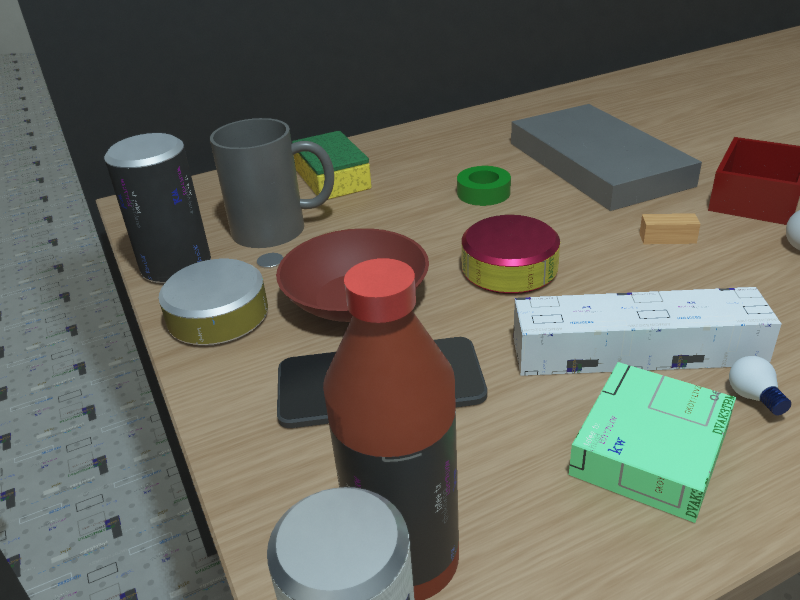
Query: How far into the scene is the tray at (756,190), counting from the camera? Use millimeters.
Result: 687
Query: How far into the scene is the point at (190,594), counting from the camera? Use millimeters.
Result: 1198
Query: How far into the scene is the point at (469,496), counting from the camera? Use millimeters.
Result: 451
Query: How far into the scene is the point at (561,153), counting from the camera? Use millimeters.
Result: 785
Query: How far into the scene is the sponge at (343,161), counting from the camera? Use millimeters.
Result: 782
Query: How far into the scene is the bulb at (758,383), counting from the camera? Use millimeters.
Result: 486
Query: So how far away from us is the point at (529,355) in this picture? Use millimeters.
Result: 527
